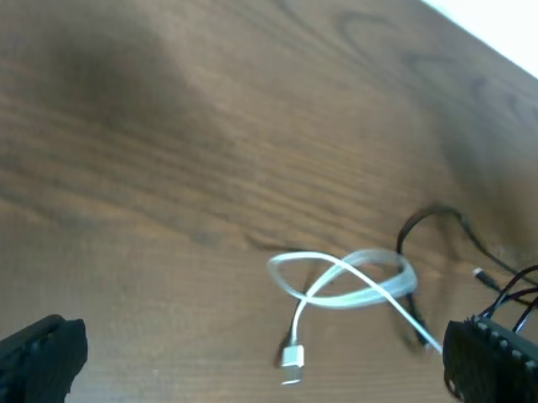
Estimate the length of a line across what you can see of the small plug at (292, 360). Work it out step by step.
Physical size ≈ 2.9 cm
Edges: (292, 344), (292, 383)
Apparent size = 383 − 344 = 39 px
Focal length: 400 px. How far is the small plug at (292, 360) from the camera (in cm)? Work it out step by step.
Distance from the camera = focal length × physical size / apparent size = 400 × 2.9 / 39 = 29.7 cm
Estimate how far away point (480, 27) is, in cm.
55.4
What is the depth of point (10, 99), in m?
0.236
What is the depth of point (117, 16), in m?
0.283
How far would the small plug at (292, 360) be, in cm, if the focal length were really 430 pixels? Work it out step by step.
Distance from the camera = focal length × physical size / apparent size = 430 × 2.9 / 39 = 32.0 cm
